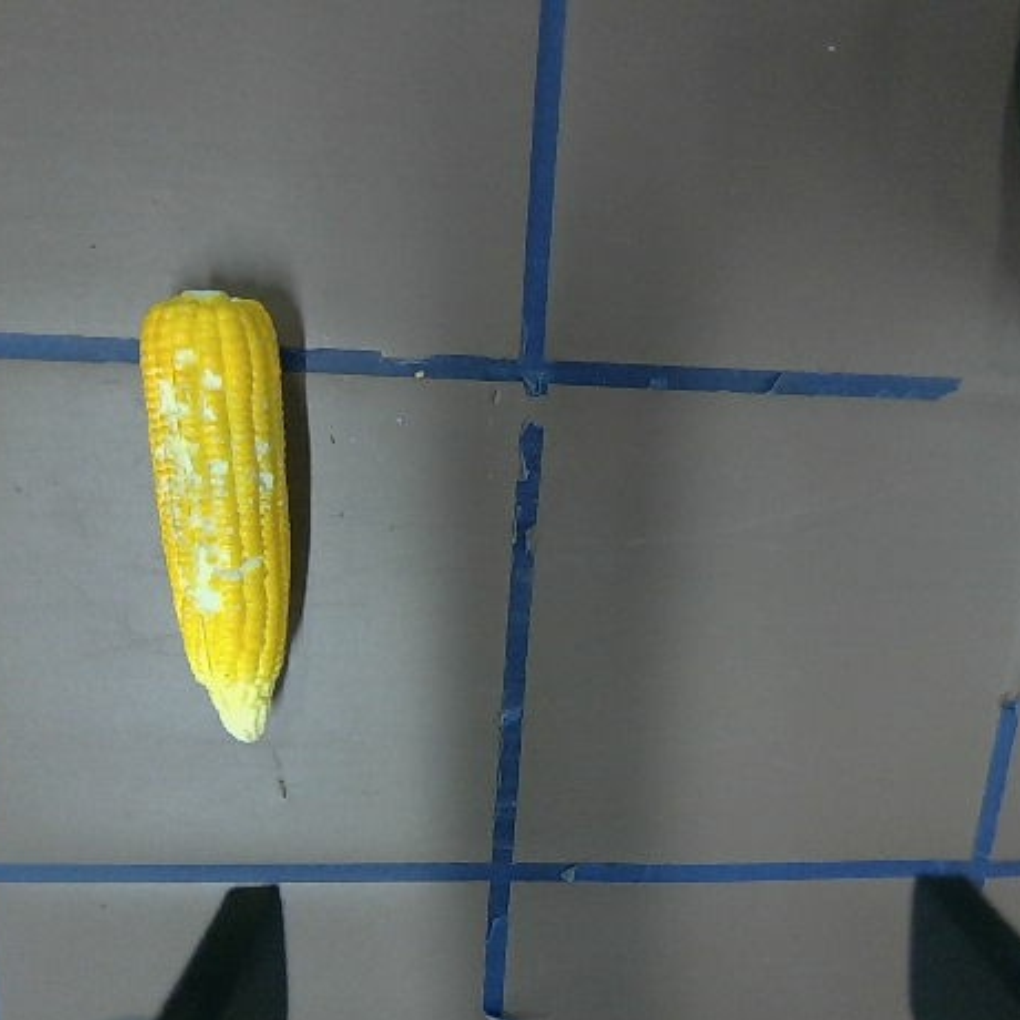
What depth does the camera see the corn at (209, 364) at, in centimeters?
Approximately 36.7 centimeters
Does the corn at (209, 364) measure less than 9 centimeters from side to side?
Yes
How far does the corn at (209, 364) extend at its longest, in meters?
Approximately 0.187 meters
